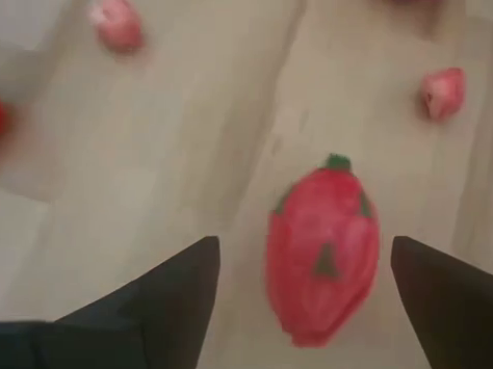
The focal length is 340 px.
<question>If the camera were pointing due north, would the larger red strawberry at (x=321, y=259) be west or east of the small pink knobbly toy fruit at (x=117, y=25)?
A. east
B. west</question>
<answer>A. east</answer>
<question>If the camera swivels sideways, in which direction, right or left, is the small pink knobbly toy fruit at (x=117, y=25) lost before it is ever centred?
A. left
B. right</question>
<answer>B. right</answer>
<question>Suppose you skip the larger red strawberry at (x=321, y=259) except when it is nearer the camera than the small pink knobbly toy fruit at (x=117, y=25). Do you skip the larger red strawberry at (x=321, y=259)?
A. no
B. yes</question>
<answer>A. no</answer>
<question>With focus locked on the larger red strawberry at (x=321, y=259), does the small pink knobbly toy fruit at (x=117, y=25) sit in front of the focus or behind the focus?
A. behind the focus
B. in front of the focus</question>
<answer>A. behind the focus</answer>
